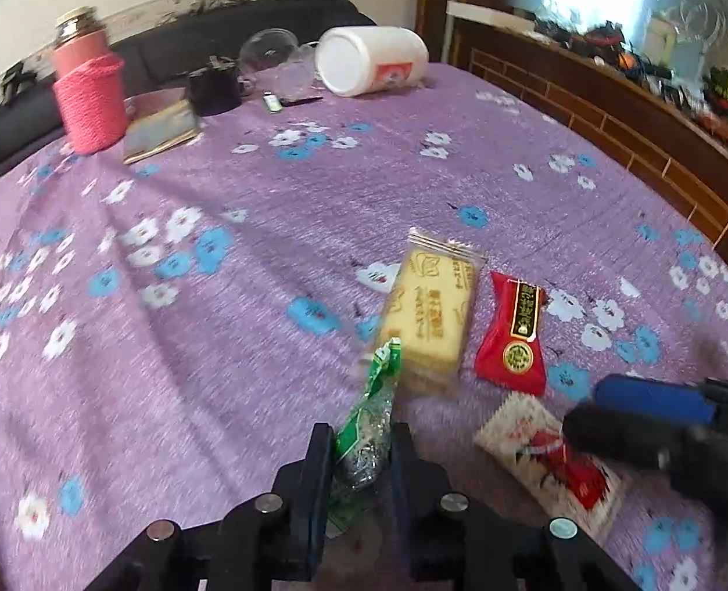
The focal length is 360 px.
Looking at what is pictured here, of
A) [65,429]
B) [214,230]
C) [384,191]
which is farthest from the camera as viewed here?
[384,191]

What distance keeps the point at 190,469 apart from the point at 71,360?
0.091m

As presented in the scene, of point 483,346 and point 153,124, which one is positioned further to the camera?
point 153,124

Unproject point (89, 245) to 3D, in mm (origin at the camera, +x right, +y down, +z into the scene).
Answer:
(-183, -40, 187)

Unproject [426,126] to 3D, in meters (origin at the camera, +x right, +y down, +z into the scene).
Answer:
(0.059, -0.164, 0.312)

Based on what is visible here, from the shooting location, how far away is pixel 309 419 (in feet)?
0.422

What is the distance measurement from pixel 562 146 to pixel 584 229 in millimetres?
149

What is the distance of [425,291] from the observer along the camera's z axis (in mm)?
161

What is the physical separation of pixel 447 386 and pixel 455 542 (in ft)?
0.257

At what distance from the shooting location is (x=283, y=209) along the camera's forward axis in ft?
0.688

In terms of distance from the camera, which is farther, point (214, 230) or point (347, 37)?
point (347, 37)

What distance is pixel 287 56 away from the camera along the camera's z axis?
1.121 ft

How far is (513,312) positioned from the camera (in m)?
0.150

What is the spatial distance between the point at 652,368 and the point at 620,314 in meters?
0.039

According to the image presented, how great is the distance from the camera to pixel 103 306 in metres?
0.154

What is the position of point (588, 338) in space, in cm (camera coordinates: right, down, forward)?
(11.9, 1.9, 16.1)

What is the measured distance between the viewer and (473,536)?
0.060 metres

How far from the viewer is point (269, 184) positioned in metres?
0.231

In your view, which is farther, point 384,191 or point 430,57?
point 430,57

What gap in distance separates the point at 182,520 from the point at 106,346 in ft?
0.304

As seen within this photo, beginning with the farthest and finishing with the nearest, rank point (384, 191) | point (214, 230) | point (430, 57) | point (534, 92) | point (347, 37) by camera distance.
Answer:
1. point (430, 57)
2. point (534, 92)
3. point (347, 37)
4. point (384, 191)
5. point (214, 230)

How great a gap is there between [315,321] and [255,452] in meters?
0.061

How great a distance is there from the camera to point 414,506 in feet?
0.236
